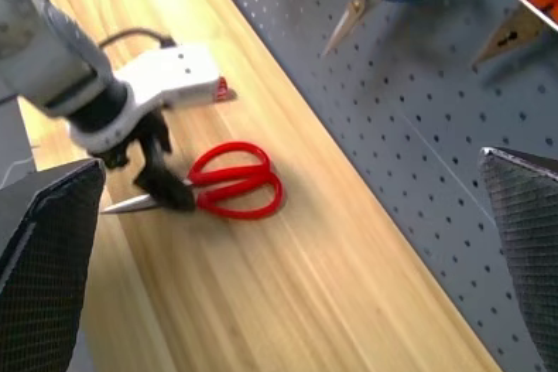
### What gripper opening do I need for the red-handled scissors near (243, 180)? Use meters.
Approximately 0.08 meters.

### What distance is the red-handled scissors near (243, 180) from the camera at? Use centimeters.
The camera is 54 centimeters from the red-handled scissors near (243, 180).

